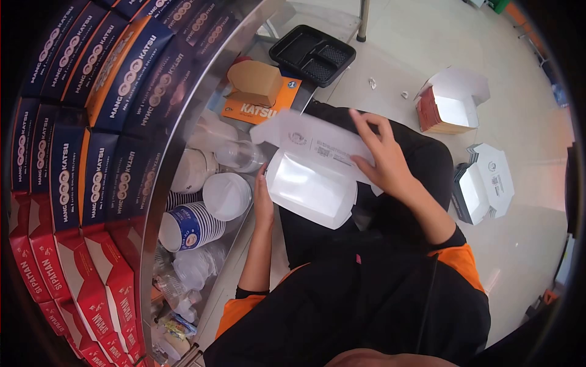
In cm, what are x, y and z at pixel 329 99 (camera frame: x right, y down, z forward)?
(12.9, -32.2, 60.5)

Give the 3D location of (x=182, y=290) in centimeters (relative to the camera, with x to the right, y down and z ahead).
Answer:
(-40.1, 36.3, 52.8)

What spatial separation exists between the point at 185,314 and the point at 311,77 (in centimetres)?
105.4

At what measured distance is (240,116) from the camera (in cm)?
52.9

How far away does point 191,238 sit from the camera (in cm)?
42.2

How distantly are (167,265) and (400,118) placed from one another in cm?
105.4

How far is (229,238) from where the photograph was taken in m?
0.666

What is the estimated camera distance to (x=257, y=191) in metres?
0.413

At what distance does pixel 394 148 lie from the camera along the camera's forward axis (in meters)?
0.242

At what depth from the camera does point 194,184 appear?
1.507 feet

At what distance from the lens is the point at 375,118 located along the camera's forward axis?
0.781ft

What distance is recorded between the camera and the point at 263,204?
397 mm

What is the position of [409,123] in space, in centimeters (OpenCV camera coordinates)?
(41.4, -23.6, 54.8)

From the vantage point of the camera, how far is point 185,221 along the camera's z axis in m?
0.410

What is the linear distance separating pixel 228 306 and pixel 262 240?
0.188 meters
